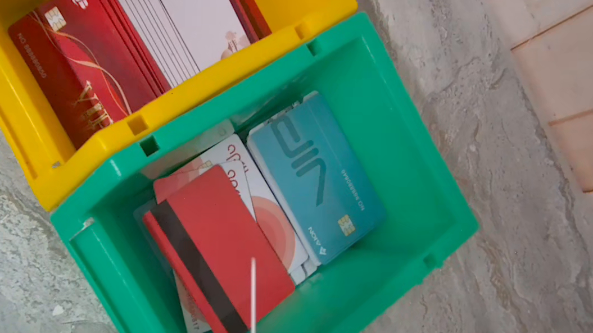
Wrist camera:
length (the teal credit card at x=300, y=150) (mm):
88
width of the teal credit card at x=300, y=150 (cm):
5.7
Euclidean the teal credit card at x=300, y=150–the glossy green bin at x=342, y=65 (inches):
2.0
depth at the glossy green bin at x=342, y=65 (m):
0.206
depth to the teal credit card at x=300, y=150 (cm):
23.1
